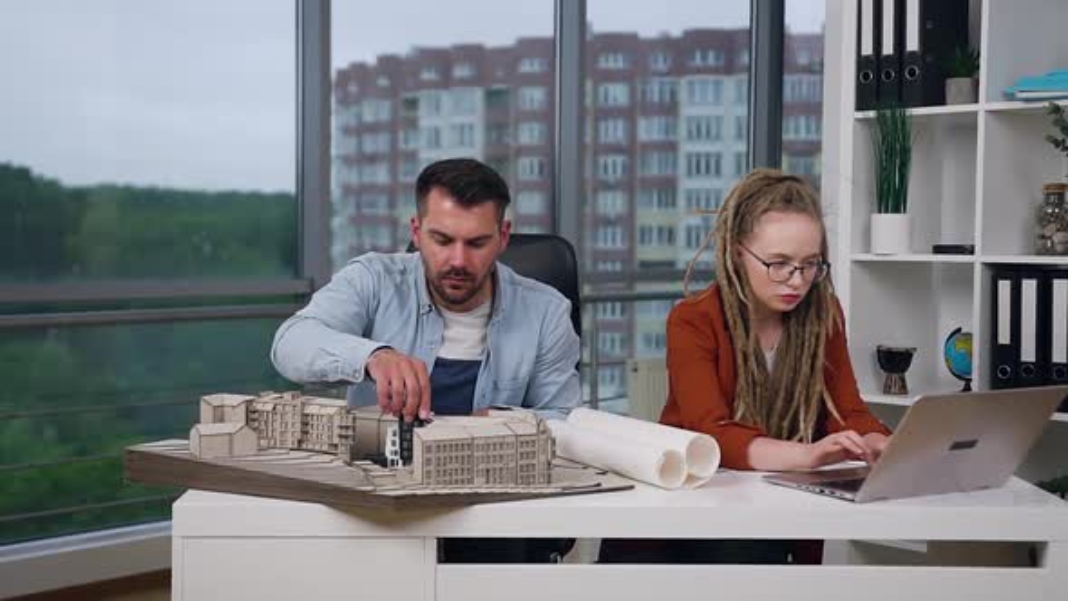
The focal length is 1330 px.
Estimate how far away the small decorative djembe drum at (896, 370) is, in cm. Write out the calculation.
Endpoints: (895, 346), (895, 395)
Actual span ~ 12.3 cm
Apparent span = 395 - 346 = 49 px
Depth = focal length * actual span / apparent span = 1330 * 12.3 / 49 = 333.9 cm
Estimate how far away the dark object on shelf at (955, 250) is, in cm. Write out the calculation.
Endpoints: (931, 249), (974, 249)
Actual span ~ 10.6 cm
Apparent span = 974 - 931 = 43 px
Depth = focal length * actual span / apparent span = 1330 * 10.6 / 43 = 327.9 cm
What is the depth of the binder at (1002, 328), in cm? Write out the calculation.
Endpoints: (1005, 267), (1003, 388)
Actual span ~ 28.0 cm
Apparent span = sqrt((1005 - 1003)**2 + (388 - 267)**2) = 121 px
Depth = focal length * actual span / apparent span = 1330 * 28.0 / 121 = 307.8 cm
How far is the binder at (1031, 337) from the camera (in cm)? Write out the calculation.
Endpoints: (1030, 277), (1029, 385)
Actual span ~ 24.6 cm
Apparent span = sqrt((1030 - 1029)**2 + (385 - 277)**2) = 108 px
Depth = focal length * actual span / apparent span = 1330 * 24.6 / 108 = 302.9 cm
